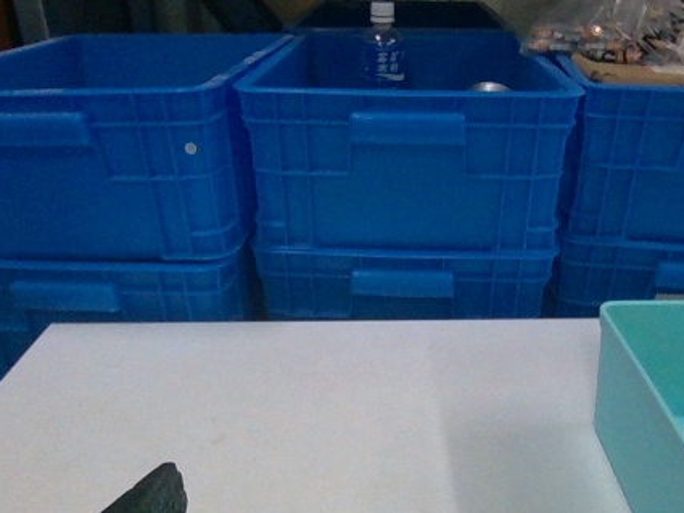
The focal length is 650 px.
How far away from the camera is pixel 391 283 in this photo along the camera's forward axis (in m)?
0.651

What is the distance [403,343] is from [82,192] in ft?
1.041

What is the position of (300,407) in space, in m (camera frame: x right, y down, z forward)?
(-0.033, 0.121, 0.515)

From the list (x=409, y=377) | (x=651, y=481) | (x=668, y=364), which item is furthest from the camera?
(x=409, y=377)

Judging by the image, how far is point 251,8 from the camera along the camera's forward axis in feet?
4.606

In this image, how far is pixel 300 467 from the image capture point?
45.0 centimetres

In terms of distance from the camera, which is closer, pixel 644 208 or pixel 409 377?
pixel 409 377

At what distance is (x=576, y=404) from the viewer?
49.3 cm

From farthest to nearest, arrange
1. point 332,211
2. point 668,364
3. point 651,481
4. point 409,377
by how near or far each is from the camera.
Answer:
point 332,211
point 409,377
point 668,364
point 651,481

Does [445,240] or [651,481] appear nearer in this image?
[651,481]

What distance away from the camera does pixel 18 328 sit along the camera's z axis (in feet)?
2.210

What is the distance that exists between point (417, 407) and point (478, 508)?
11.6 cm

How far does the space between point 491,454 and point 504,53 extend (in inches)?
26.12

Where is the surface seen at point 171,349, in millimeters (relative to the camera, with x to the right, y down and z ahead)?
(-152, 85, 596)

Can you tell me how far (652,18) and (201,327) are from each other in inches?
25.31

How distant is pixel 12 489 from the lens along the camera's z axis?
0.448m

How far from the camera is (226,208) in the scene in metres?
0.628

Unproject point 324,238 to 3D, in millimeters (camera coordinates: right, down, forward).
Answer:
(-16, -16, 657)

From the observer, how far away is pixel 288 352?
583mm

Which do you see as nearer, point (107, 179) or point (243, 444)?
point (243, 444)

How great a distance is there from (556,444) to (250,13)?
119.6 cm

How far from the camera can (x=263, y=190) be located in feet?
2.111

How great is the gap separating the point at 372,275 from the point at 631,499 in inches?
13.15
